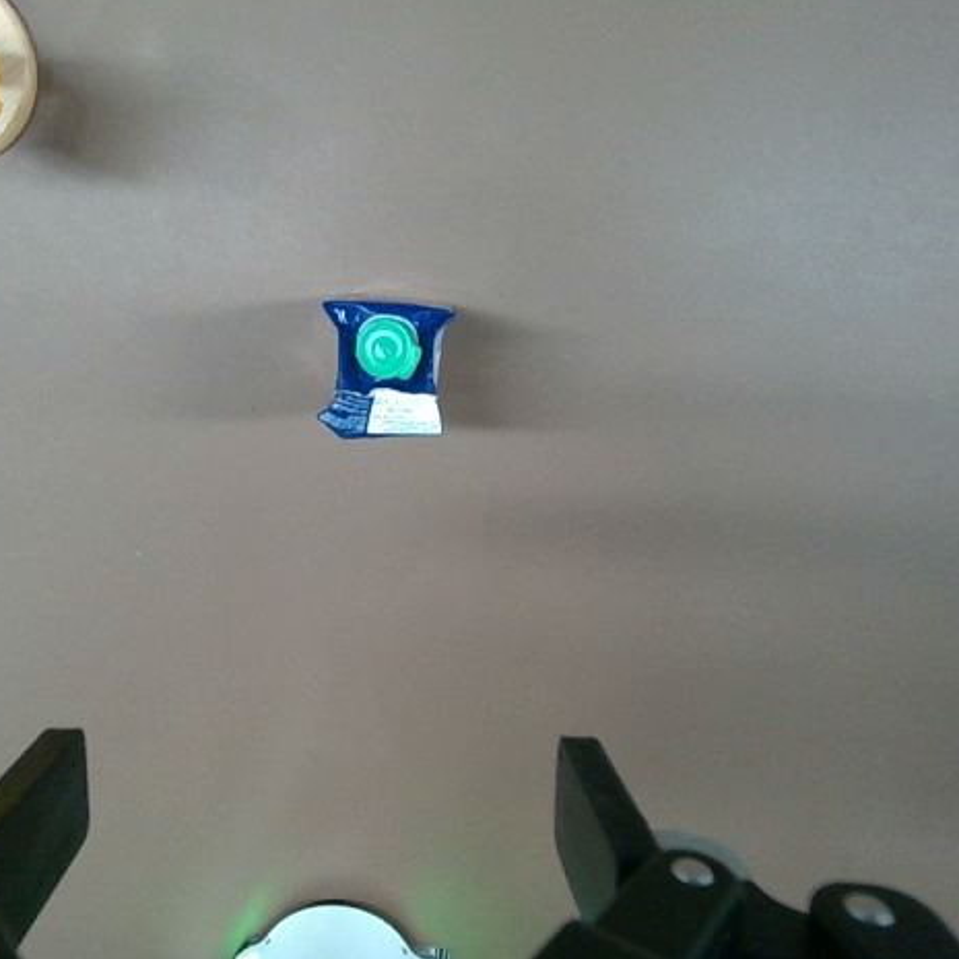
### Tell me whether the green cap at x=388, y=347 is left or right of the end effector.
right

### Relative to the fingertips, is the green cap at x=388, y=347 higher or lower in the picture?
higher

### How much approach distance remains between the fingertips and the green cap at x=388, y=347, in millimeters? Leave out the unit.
256

